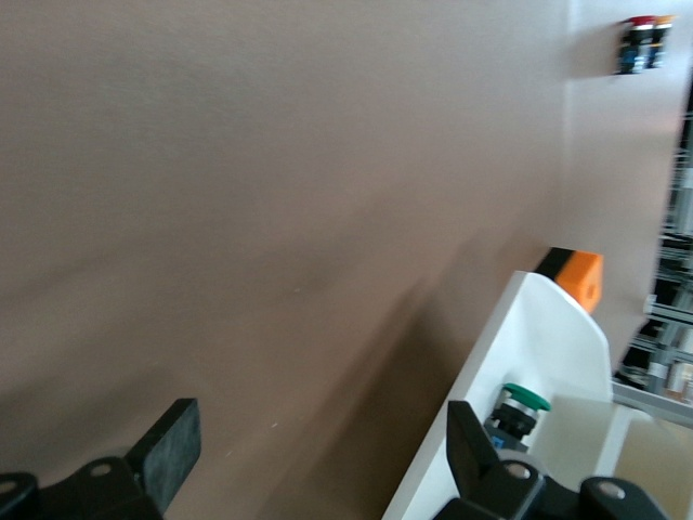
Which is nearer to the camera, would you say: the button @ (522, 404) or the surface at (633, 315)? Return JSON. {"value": "button @ (522, 404)"}
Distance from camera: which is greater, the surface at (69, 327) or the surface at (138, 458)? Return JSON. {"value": "surface at (69, 327)"}
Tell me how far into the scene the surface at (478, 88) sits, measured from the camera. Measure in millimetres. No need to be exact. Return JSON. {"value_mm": 383}
